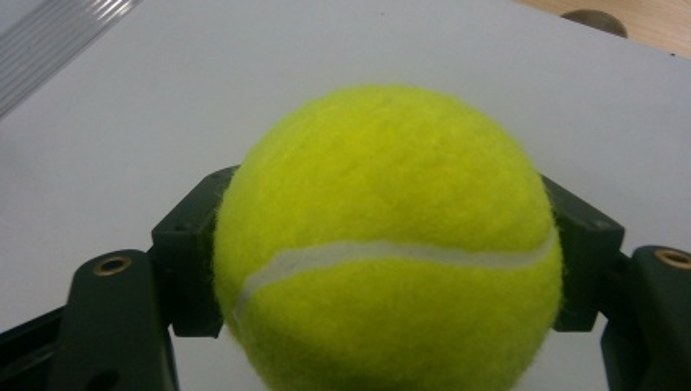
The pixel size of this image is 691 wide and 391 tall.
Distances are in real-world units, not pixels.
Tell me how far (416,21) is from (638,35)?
157 mm

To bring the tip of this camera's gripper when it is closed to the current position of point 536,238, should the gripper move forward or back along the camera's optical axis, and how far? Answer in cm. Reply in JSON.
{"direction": "back", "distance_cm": 4.9}

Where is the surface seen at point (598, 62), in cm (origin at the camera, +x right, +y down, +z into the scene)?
(15.6, -8.1, 21.6)

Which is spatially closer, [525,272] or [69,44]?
[525,272]

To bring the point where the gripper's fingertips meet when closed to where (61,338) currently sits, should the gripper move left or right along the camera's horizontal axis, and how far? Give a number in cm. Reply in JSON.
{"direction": "left", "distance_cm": 5.2}

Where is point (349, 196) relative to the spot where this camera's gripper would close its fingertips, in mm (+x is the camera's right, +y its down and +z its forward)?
(-8, -6, -55)

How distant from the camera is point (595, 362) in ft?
0.51

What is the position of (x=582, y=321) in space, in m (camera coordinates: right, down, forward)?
(0.053, 0.028, 0.079)

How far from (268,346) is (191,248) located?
26 mm

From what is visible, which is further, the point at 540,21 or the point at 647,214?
the point at 540,21

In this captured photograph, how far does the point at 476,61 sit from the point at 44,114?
33.2 centimetres

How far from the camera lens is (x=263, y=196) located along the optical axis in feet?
0.21

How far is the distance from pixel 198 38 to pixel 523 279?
1.014 ft

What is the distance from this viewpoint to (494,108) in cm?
21.6

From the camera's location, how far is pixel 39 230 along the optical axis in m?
0.24

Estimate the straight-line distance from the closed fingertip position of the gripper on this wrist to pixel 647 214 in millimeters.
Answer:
157

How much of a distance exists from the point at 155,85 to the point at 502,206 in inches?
11.40

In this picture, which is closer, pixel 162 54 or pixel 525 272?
pixel 525 272

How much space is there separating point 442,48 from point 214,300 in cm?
22.8

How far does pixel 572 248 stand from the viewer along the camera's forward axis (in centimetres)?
7.4

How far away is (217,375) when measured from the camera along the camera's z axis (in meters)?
0.18

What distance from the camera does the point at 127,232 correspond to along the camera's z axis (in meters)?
0.23

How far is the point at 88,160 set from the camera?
25.6 centimetres

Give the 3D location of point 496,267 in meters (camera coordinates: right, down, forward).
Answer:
(0.025, 0.012, 0.059)

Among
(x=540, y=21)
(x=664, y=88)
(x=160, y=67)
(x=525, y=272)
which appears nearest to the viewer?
(x=525, y=272)

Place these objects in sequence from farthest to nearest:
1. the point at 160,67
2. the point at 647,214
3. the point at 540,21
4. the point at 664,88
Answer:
the point at 160,67, the point at 540,21, the point at 664,88, the point at 647,214

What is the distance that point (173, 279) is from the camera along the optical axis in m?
0.07
